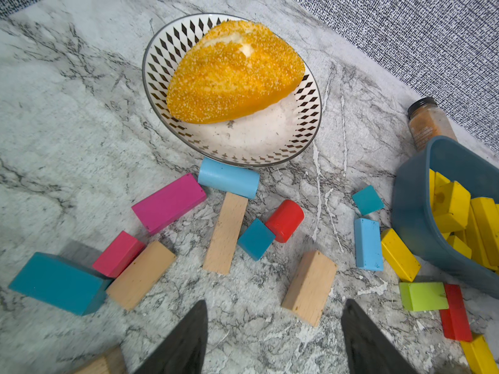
(1) If the pale wood block at 225,237 were removed, would the number of items to the left of the gripper, from the camera's view, go down?
A. no B. yes
Solution: B
(2) Someone faces the lens and wants the pale wood block at 225,237. Starting from the yellow block at 404,262, which way should they reach, their left or right?
A. left B. right
Solution: B
(3) Cropping away the half of the image with the yellow block at 404,262, which half would be kept, right or left?
A. right B. left
Solution: B
